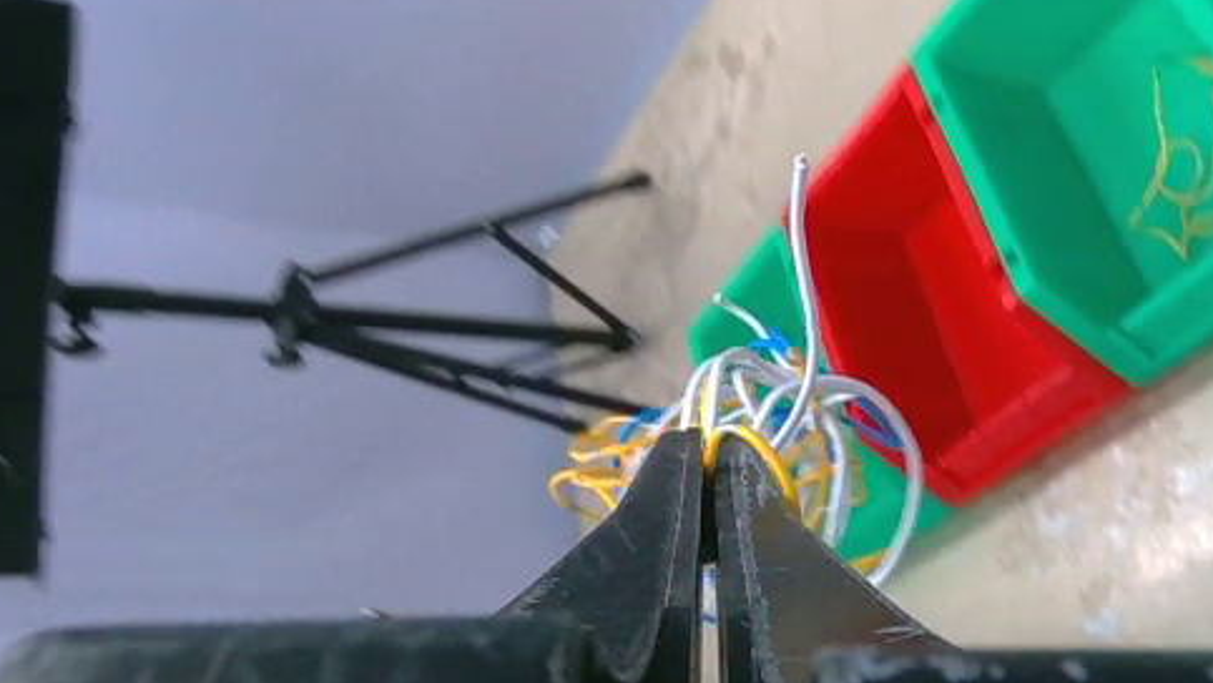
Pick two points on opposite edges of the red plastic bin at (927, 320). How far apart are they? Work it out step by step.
Real size ~ 18.2 cm
Edges: (831, 158), (1034, 455)
Apparent size = sqrt((1034 - 831)**2 + (455 - 158)**2) = 360 px
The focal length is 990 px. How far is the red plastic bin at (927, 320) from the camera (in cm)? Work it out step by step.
Distance from the camera = focal length * real size / apparent size = 990 * 18.2 / 360 = 50.0 cm
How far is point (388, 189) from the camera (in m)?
1.010
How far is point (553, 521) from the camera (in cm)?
101.8
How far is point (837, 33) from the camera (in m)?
0.658
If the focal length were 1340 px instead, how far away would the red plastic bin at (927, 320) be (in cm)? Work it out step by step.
Distance from the camera = focal length * real size / apparent size = 1340 * 18.2 / 360 = 67.7 cm
